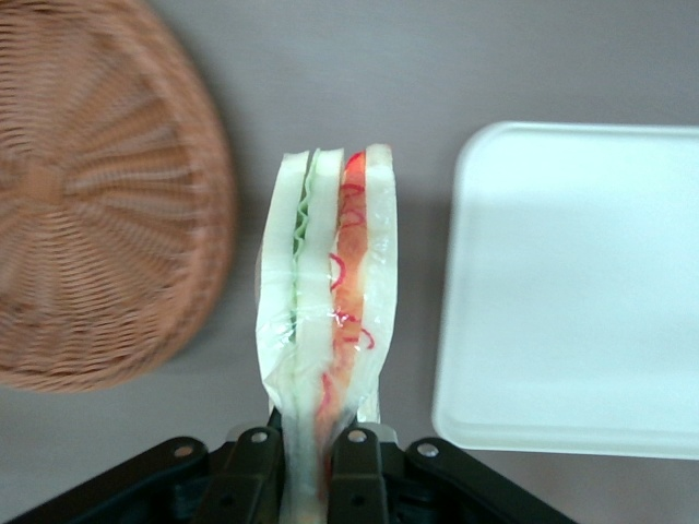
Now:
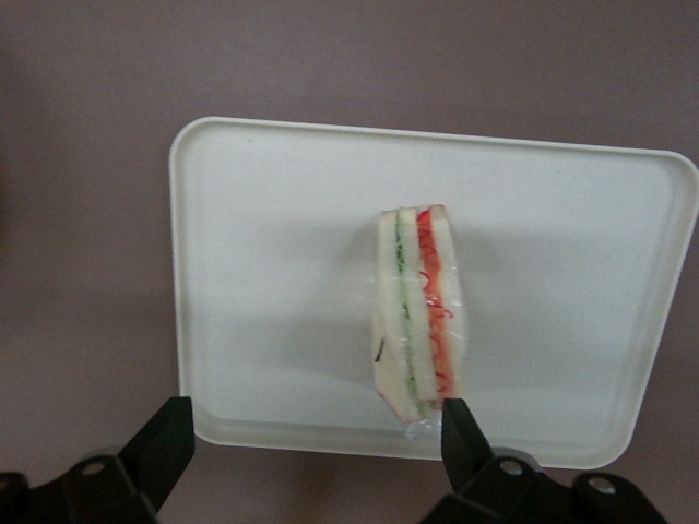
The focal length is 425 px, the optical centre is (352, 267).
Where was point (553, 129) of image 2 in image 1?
out of view
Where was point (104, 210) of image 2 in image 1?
hidden
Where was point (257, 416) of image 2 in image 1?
[502, 419]
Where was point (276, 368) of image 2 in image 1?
[531, 372]
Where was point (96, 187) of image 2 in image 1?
hidden
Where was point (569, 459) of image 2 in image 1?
out of view
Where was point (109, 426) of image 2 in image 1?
hidden
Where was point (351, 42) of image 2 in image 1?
[668, 34]
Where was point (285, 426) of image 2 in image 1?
[530, 428]
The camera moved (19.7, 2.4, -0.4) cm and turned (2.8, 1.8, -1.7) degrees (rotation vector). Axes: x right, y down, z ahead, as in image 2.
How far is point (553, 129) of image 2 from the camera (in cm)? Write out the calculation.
Match in image 1: out of view, so can't triangulate
Depth by eye ≈ 29.9 cm
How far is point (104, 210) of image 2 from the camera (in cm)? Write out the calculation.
Match in image 1: hidden, so can't triangulate
Depth by eye ≈ 32.1 cm
